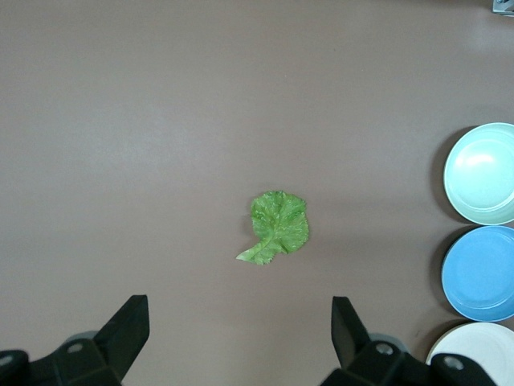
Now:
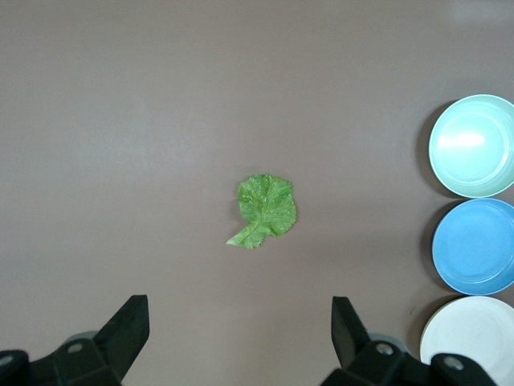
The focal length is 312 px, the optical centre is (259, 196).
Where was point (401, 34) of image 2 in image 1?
[422, 57]
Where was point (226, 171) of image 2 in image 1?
[240, 186]
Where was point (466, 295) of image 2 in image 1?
[472, 321]
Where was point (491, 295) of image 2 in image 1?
[498, 322]
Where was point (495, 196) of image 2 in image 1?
[506, 224]
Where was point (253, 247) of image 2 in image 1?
[263, 263]
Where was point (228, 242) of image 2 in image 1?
[238, 257]
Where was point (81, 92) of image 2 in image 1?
[97, 99]
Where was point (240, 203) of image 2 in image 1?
[253, 219]
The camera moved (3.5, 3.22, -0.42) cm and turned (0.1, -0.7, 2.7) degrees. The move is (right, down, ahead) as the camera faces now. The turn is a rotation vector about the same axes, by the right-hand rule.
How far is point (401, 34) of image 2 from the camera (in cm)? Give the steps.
Match in image 1: (422, 57)
Lens distortion: small
Corrected for the turn = (422, 57) rotated by (-0.1, 0.7, -2.7) degrees = (420, 49)
Shift in x = 420 − 401 = 19 px
Pixels from centre = 420 − 259 = 161 px
Depth = (focal length × move right − pixels from centre × move ahead) / shift = (312 × 3.5 − 161 × (-0.42)) / 19 = (1092 − (-67.62)) / 19 = 1159.62 / 19 = 61.0 cm
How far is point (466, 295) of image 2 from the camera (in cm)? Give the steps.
Match in image 1: (472, 321)
Lens distortion: small
Corrected for the turn = (472, 321) rotated by (-0.1, 0.7, -2.7) degrees = (484, 312)
Shift in x = 484 − 466 = 18 px
Pixels from centre = 484 − 259 = 225 px
Depth = (focal length × move right − pixels from centre × move ahead) / shift = (312 × 3.5 − 225 × (-0.42)) / 18 = (1092 − (-94.5)) / 18 = 1186.5 / 18 = 65.9 cm
